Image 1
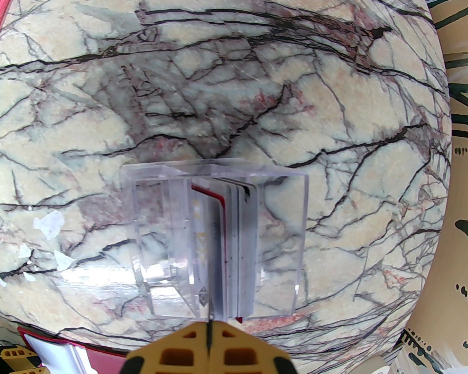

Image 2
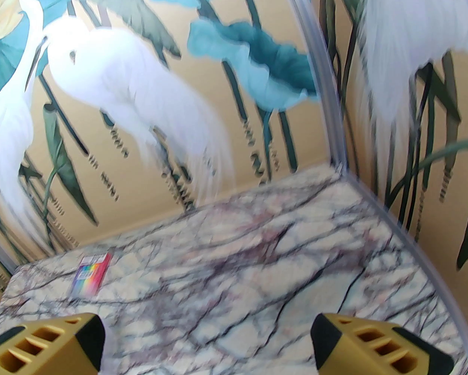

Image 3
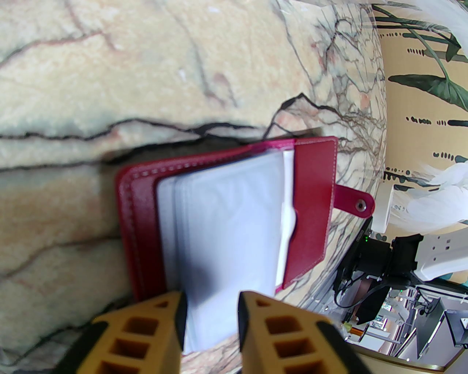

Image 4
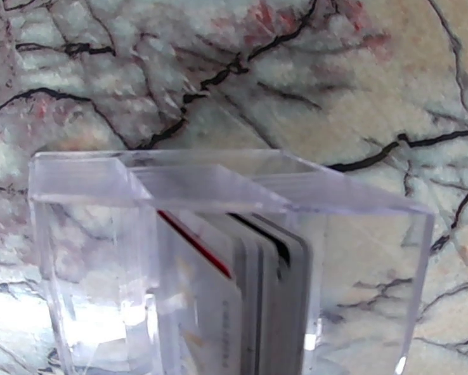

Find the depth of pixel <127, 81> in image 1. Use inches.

6.4 in

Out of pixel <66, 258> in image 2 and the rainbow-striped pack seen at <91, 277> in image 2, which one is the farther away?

pixel <66, 258> in image 2

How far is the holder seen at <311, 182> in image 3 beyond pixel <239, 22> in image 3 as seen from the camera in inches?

1.9 in

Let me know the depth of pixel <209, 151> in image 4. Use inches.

5.9 in

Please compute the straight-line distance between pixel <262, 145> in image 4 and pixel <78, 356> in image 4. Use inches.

4.7 in

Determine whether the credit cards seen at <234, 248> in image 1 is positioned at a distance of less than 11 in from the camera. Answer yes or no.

yes

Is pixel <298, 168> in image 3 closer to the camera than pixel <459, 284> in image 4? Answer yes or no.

yes

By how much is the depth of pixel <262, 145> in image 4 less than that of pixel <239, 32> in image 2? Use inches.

11.8 in

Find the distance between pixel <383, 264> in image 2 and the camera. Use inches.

12.6 in

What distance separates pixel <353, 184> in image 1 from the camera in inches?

8.7 in

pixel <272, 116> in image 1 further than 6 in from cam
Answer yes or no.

yes

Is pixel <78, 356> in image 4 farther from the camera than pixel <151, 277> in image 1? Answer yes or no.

no

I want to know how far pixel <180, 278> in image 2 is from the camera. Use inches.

17.0 in

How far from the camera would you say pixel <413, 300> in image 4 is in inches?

6.8 in

